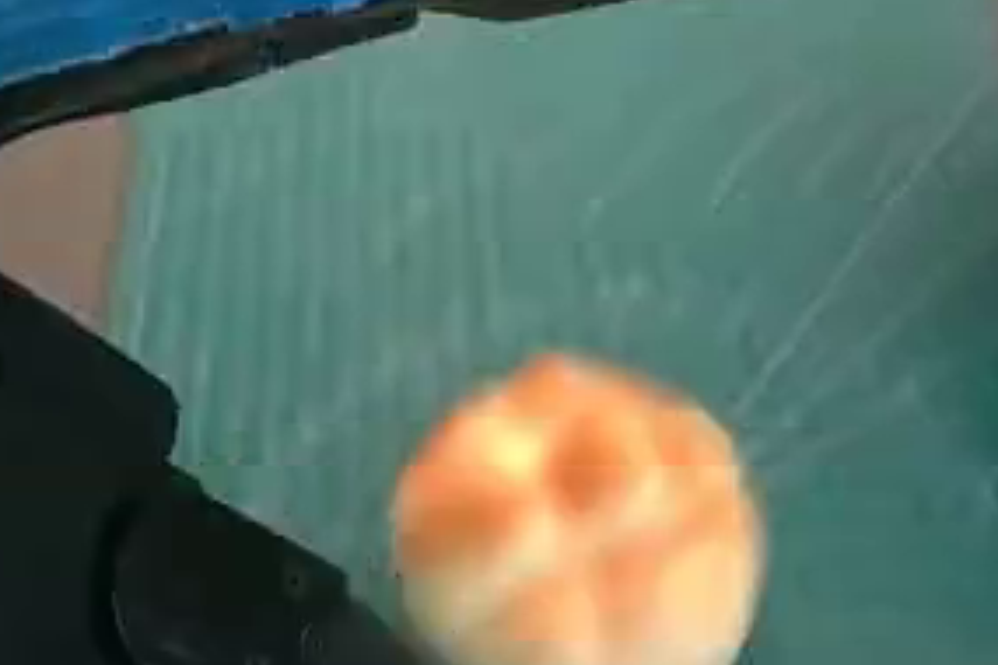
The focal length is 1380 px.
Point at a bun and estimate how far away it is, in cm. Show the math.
Location: (579, 551)
Endpoints: (403, 466), (747, 638)
Size in pixels = √((747 - 403)² + (638 - 466)²) = 385 px
Physical size ≈ 7.3 cm
Depth = focal length × physical size / size in pixels = 1380 × 7.3 / 385 = 26.2 cm
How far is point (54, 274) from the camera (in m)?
0.382
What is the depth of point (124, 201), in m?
0.399
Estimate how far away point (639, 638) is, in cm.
24.2
